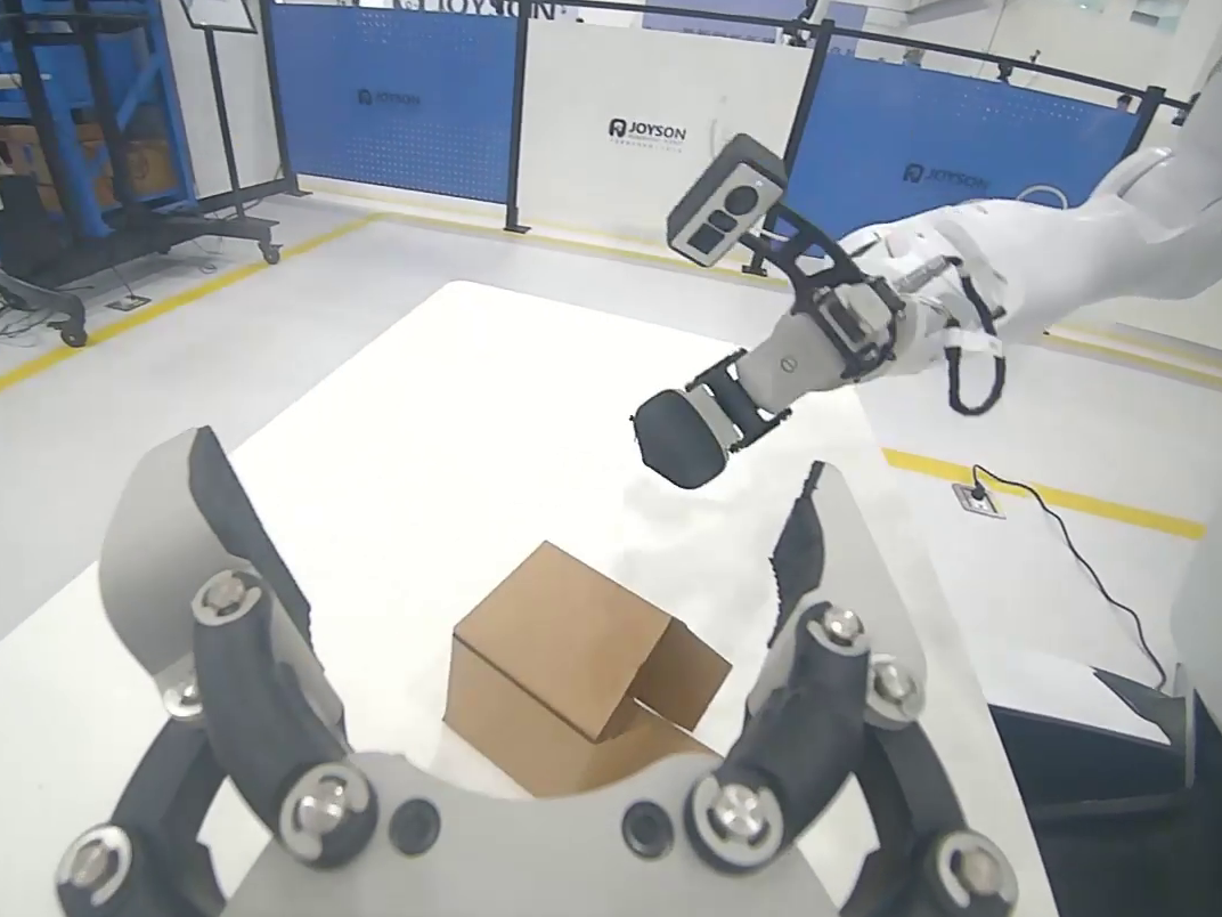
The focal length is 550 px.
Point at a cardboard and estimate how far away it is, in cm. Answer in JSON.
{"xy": [571, 682], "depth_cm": 23.9}
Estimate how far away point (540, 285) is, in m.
2.601
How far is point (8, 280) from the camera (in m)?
1.782
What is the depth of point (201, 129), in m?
2.790
